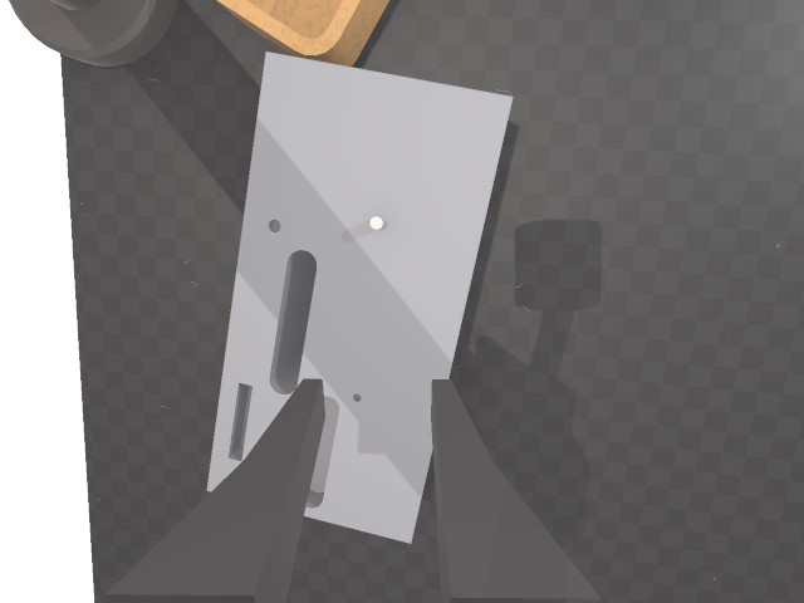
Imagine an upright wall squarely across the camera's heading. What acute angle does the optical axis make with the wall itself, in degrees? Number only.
12

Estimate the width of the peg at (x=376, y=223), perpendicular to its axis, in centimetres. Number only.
0.6

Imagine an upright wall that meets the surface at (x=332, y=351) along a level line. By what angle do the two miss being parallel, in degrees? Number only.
90

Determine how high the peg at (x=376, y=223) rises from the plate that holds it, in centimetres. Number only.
0.8

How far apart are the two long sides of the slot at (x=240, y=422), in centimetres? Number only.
0.7

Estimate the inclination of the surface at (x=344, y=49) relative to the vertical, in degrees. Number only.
0

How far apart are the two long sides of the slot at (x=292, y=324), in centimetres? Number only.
1.4

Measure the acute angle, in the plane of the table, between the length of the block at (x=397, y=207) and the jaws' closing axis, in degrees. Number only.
79

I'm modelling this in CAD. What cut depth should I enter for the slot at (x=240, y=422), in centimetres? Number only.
1.4

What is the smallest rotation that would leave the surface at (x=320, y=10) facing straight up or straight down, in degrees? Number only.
0

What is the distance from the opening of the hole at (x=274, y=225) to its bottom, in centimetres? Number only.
0.4

